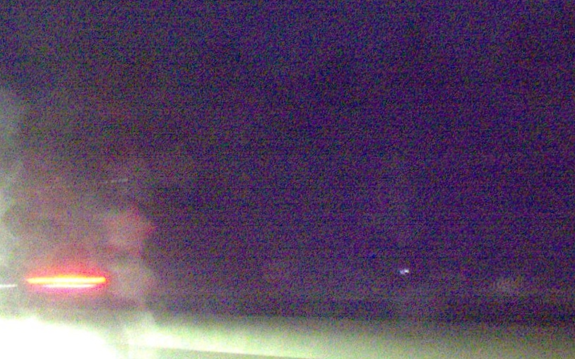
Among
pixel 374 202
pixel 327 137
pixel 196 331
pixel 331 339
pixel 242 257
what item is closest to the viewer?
pixel 331 339

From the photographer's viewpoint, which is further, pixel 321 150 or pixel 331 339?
pixel 321 150

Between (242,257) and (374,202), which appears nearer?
(374,202)

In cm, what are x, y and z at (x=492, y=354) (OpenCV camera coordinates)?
(251, 212, 908)

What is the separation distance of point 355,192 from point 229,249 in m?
7.36

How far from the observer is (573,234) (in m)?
35.4

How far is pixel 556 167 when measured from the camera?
3692 centimetres

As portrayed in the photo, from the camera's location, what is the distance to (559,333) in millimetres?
8775

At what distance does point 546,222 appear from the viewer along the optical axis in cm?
3650

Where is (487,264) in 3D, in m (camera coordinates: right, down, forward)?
(9.00, 3.90, 34.13)

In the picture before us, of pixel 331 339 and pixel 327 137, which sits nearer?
pixel 331 339

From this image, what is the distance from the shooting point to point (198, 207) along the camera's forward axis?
43018 mm

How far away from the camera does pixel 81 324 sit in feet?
42.7

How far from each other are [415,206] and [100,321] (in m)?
28.9

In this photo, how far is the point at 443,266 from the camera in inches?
1330

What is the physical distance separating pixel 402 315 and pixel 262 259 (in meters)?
27.6

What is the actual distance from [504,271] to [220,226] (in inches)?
613

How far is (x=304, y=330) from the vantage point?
1047 cm

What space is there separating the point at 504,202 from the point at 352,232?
703 centimetres

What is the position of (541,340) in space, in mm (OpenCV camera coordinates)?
(2980, 1887, 8840)

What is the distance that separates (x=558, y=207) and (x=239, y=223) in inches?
651

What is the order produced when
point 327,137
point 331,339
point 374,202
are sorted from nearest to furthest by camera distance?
point 331,339
point 374,202
point 327,137

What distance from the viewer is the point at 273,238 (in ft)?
127
